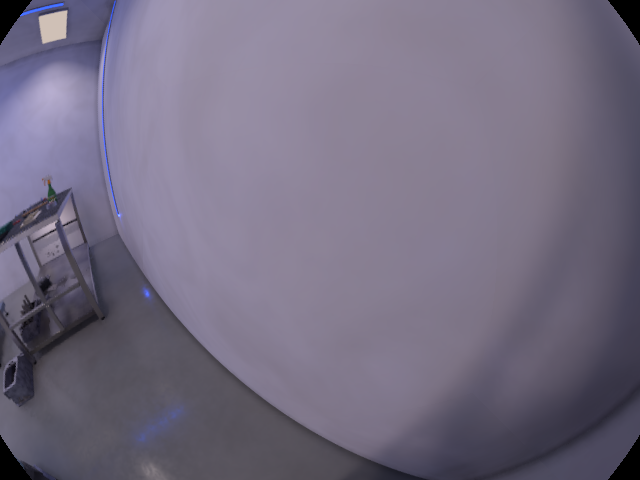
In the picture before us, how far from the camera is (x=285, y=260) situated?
319 millimetres

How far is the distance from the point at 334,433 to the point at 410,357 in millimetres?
576

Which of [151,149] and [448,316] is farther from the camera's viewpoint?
[151,149]

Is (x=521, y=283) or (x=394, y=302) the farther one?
(x=394, y=302)

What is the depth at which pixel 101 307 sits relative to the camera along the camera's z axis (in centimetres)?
107.1

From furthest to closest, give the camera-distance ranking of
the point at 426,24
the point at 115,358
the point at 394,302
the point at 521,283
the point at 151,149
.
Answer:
the point at 115,358 > the point at 151,149 > the point at 394,302 > the point at 521,283 > the point at 426,24

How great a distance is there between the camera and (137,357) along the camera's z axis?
836mm

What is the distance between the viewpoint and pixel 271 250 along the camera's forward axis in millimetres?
328

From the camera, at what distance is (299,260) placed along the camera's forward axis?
302mm

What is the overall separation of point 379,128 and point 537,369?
34.2 cm

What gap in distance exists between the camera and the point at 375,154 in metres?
0.192

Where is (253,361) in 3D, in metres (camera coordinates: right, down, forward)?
(-0.204, 0.373, 0.604)

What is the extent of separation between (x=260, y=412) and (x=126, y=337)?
960 mm

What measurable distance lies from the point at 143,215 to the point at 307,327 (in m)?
0.894

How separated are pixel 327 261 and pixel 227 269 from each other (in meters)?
0.260

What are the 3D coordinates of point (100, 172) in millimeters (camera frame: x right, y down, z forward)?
(-2662, -818, 1723)

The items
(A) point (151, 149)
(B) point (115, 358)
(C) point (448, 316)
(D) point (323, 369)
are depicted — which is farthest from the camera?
(B) point (115, 358)

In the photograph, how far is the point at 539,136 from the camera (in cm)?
10.3

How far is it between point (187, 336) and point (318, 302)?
1.140m

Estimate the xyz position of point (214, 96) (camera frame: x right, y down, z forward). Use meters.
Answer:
(-0.164, -0.223, 0.275)

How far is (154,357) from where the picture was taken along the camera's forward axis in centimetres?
87.1

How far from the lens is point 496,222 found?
15.2 centimetres

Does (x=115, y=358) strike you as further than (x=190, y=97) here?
Yes
